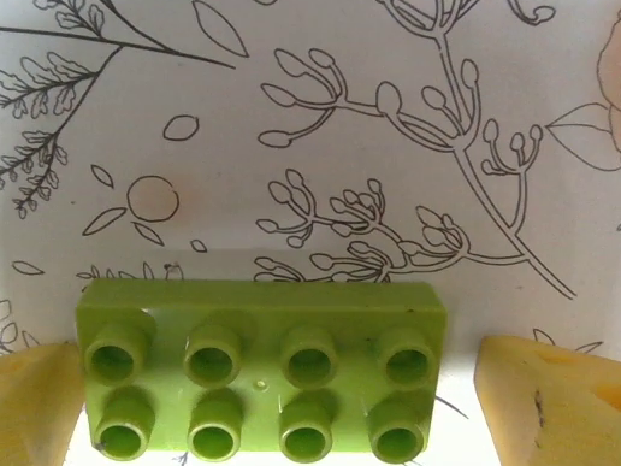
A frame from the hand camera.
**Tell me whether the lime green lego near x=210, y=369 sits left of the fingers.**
Yes

